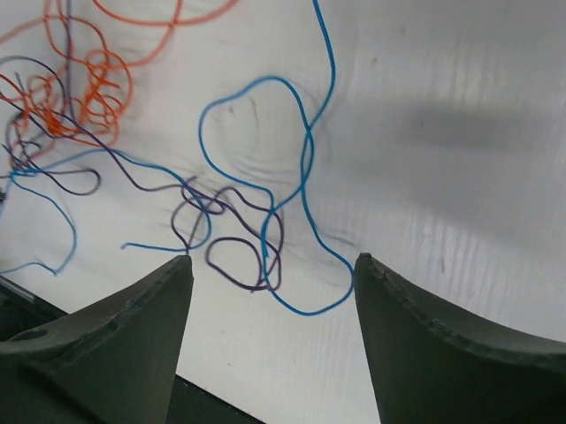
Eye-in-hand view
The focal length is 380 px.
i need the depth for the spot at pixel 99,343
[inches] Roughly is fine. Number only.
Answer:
3
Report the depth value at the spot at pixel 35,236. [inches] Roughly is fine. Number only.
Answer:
16
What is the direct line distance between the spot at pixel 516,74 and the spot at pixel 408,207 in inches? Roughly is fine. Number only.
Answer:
3
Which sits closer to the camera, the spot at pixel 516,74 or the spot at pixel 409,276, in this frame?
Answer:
spot at pixel 516,74
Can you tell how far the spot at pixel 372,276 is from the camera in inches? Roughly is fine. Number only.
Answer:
5
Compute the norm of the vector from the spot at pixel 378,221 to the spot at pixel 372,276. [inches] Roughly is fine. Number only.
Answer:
3
